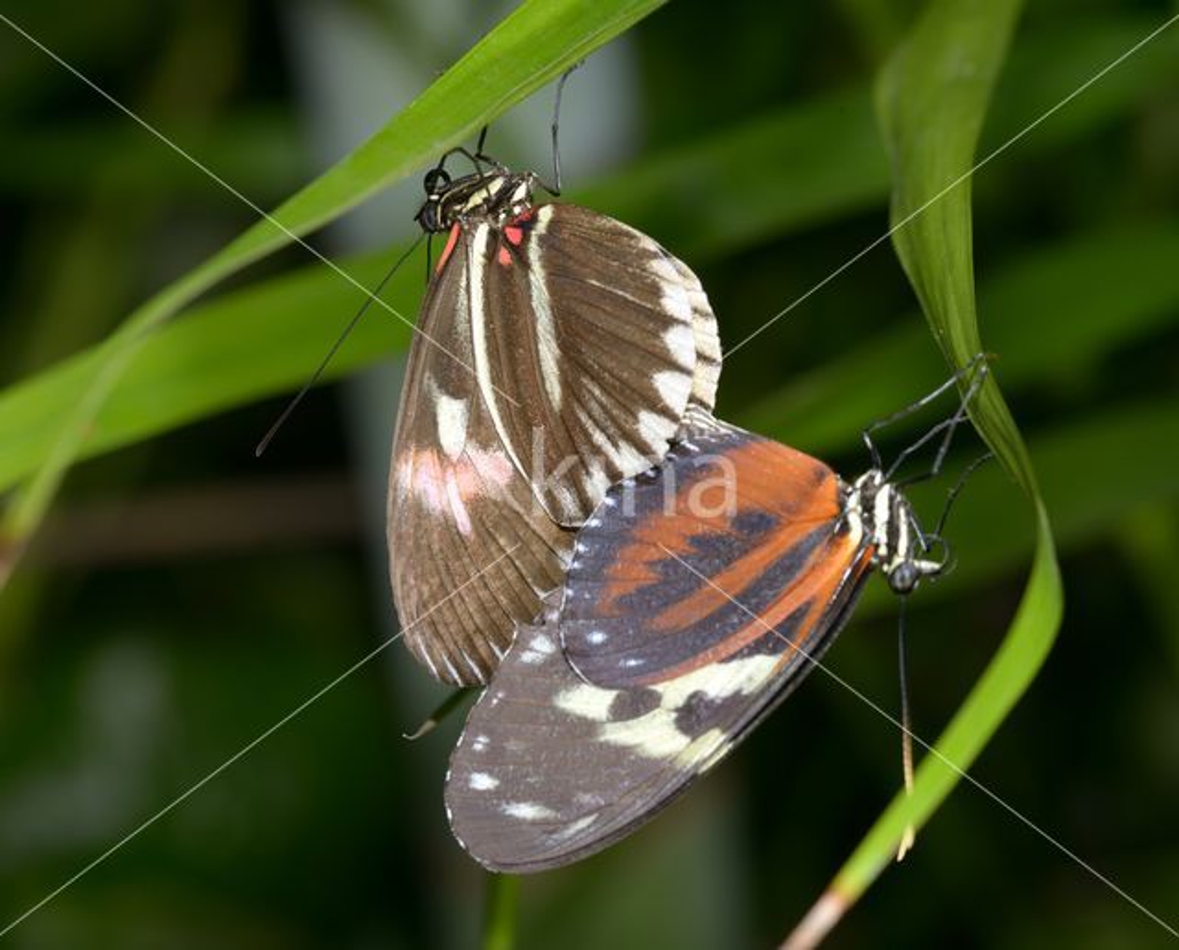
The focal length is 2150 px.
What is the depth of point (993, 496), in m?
0.21
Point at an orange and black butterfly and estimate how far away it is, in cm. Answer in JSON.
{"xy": [671, 639], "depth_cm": 17.0}
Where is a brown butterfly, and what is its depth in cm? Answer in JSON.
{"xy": [529, 404], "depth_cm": 17.8}
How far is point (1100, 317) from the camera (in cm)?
21.7
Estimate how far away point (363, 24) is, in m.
0.23
